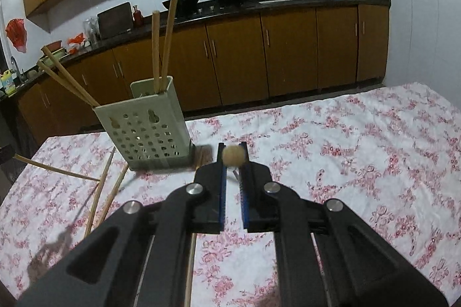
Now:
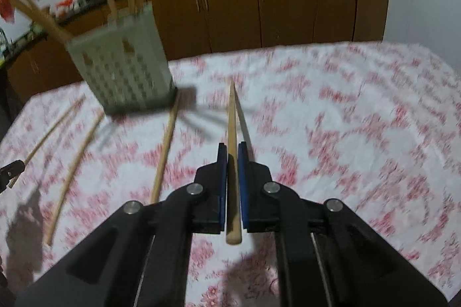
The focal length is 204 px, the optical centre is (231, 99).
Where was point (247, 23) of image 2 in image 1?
[254, 68]
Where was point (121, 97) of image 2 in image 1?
[145, 156]
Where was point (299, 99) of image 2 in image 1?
[303, 157]
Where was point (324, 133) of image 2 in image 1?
[323, 187]
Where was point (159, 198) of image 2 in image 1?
hidden
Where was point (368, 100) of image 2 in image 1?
[364, 152]
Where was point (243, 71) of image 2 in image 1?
[254, 132]
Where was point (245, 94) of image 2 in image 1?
[256, 154]
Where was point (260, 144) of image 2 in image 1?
hidden
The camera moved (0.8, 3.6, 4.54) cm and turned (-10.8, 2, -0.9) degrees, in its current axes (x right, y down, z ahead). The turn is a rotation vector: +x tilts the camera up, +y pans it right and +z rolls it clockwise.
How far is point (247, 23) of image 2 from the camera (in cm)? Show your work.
Same point in image 1: (254, 68)
Lens distortion: small
With the camera's turn undone = (254, 68) rotated by (10.8, -2, 0.9) degrees = (249, 28)
Parallax in y = 28 - 23 = 5 px, too small to triangulate
Depth by eye ≈ 135.5 cm
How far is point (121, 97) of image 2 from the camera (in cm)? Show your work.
Same point in image 1: (145, 156)
Lens distortion: too large to triangulate
Depth by eye ≈ 27.5 cm
